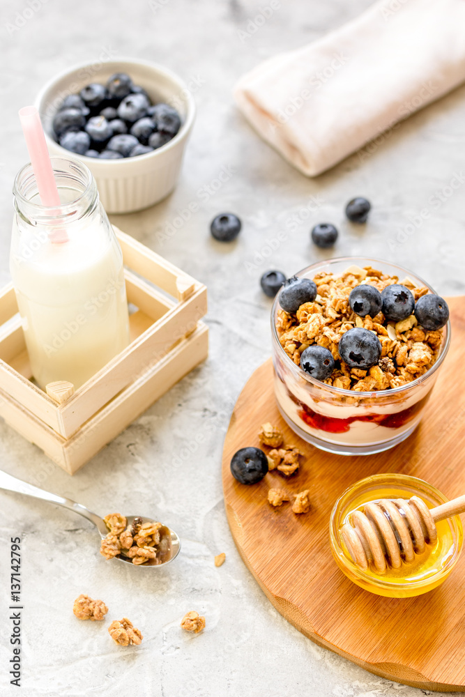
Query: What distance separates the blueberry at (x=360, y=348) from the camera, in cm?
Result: ~47.6 cm.
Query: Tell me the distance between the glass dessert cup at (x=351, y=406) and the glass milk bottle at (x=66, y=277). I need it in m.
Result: ~0.138 m.
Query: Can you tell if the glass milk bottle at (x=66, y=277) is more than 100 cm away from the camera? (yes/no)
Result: No.
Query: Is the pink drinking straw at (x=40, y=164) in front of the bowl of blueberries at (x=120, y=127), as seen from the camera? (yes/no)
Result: Yes.
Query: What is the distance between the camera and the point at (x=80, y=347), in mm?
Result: ~513 mm.
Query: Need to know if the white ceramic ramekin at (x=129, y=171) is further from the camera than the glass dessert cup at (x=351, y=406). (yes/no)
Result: Yes.
